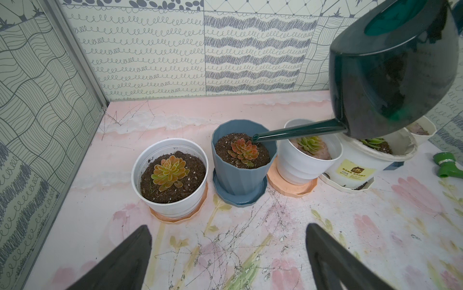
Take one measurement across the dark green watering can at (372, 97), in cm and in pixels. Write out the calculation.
Real size ≈ 14.3 cm
Endpoints: (330, 46), (398, 129)
Size in pixels = √((398 - 330)² + (129 - 46)²) = 107 px
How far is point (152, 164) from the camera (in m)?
0.321
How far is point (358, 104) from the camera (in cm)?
21.6
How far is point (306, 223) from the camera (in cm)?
35.8
